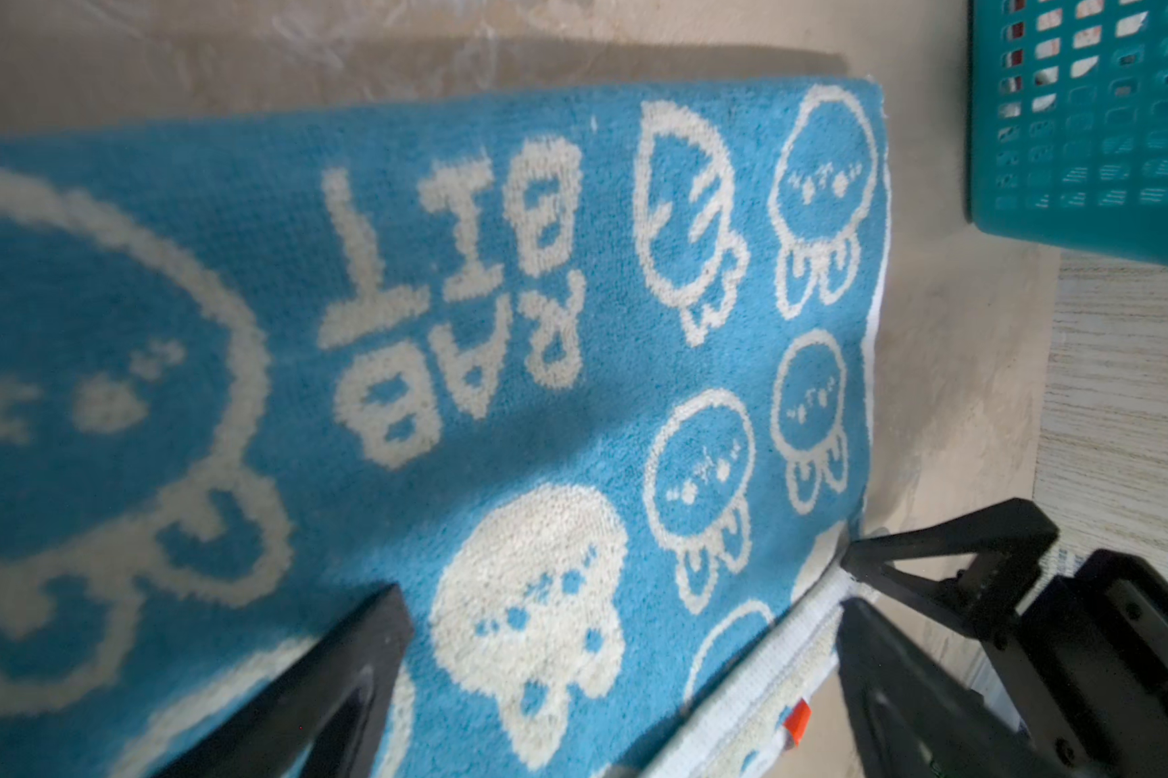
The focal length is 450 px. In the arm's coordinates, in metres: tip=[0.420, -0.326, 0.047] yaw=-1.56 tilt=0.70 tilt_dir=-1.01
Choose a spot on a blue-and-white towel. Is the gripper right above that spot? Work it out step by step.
Blue-and-white towel: at (474, 351)
Going straight down, the gripper lands at: (555, 570)
Offset right in the picture ≈ -0.019 m
Offset up in the picture ≈ 0.053 m
Picture right, in the arm's axes = (cos(yaw), sin(yaw)) = (cos(-1.56), sin(-1.56)) = (0.011, -1.000)
Picture up, in the arm's axes = (-sin(yaw), cos(yaw)) = (1.000, 0.011)
Move = offset right × picture right + offset up × picture up = -0.019 × (0.011, -1.000) + 0.053 × (1.000, 0.011) = (0.053, 0.020) m
Target = tip + move = (0.420, -0.326) + (0.053, 0.020) = (0.473, -0.306) m
Distance to move = √(0.053² + 0.020²) = 0.057 m
Lined up (within 0.02 m)? 0.057 ≥ 0.02, so no
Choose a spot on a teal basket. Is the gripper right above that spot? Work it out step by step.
Teal basket: at (1131, 72)
Going straight down, the gripper lands at: (555, 570)
Offset right in the picture ≈ 0.234 m
Offset up in the picture ≈ 0.149 m
Picture right, in the arm's axes = (cos(yaw), sin(yaw)) = (cos(-1.56), sin(-1.56)) = (0.011, -1.000)
Picture up, in the arm's axes = (-sin(yaw), cos(yaw)) = (1.000, 0.011)
Move = offset right × picture right + offset up × picture up = 0.234 × (0.011, -1.000) + 0.149 × (1.000, 0.011) = (0.152, -0.232) m
Target = tip + move = (0.420, -0.326) + (0.152, -0.232) = (0.572, -0.558) m
Distance to move = √(0.152² + (-0.232)²) = 0.277 m
Lined up (within 0.02 m)? 0.277 ≥ 0.02, so no
